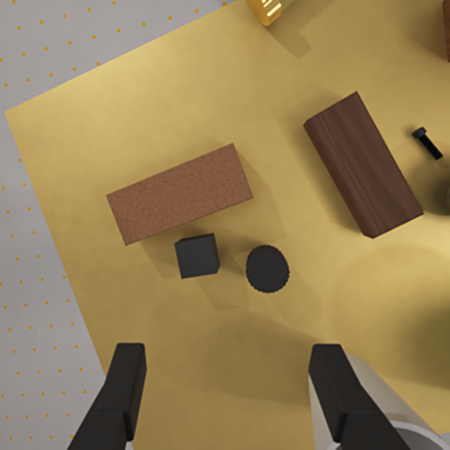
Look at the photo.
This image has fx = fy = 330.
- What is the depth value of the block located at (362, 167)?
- 202mm
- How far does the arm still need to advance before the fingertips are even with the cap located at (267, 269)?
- 84mm
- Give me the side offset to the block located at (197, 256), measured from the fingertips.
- 14mm left
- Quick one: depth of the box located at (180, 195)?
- 216mm
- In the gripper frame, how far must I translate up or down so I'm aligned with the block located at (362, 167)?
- 51mm up
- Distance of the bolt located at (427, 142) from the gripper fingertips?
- 189mm
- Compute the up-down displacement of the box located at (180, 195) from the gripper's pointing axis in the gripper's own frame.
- 30mm up
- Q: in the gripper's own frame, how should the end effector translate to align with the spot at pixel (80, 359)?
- 111mm left and 111mm down
